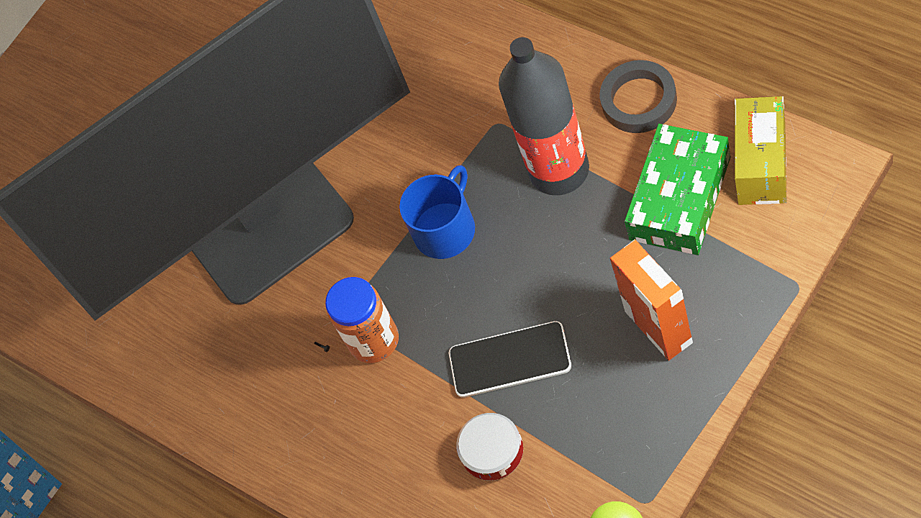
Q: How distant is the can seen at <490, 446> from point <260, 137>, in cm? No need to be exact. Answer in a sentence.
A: Point <260, 137> and the can seen at <490, 446> are 53 cm apart.
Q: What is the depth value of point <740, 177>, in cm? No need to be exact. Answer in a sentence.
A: Judging by eye, point <740, 177> is 237 cm from the camera.
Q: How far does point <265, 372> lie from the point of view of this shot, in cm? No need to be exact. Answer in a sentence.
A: Point <265, 372> appears at a camera distance of 247 cm.
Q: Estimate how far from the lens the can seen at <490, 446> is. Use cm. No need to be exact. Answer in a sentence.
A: The camera is separated from the can seen at <490, 446> by 231 cm.
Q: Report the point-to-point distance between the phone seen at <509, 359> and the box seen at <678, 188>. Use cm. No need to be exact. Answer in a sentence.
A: The straight-line distance between the phone seen at <509, 359> and the box seen at <678, 188> is 33 cm.
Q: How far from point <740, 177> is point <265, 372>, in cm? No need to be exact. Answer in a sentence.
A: The estimated distance from point <740, 177> to point <265, 372> is 71 cm.
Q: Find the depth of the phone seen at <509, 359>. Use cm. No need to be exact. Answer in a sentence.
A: The distance from the camera to the phone seen at <509, 359> comes out to 239 cm.
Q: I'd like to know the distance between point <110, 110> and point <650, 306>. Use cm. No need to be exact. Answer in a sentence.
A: Between point <110, 110> and point <650, 306>, the distance is 98 cm.
